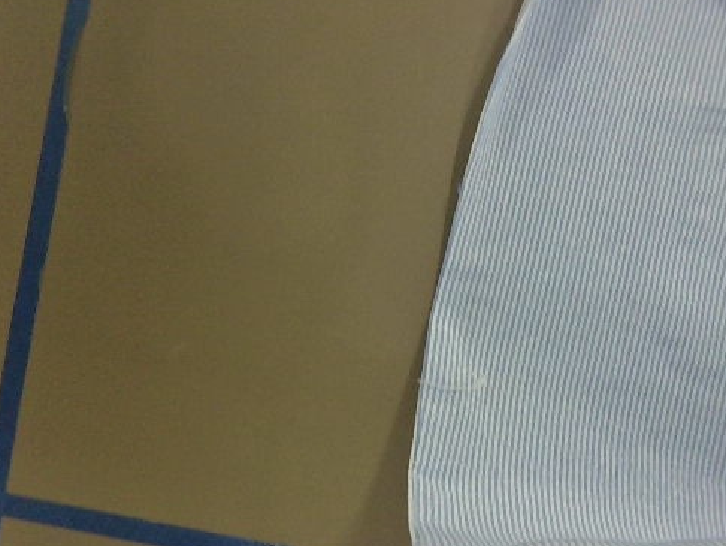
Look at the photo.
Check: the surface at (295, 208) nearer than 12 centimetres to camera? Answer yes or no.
no

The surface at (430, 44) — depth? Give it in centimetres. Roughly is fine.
29 centimetres

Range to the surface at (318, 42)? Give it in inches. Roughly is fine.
11 inches

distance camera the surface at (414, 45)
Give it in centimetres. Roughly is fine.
29 centimetres

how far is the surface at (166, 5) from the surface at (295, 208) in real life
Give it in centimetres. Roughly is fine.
10 centimetres

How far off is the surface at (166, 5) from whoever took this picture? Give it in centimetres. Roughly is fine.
30 centimetres

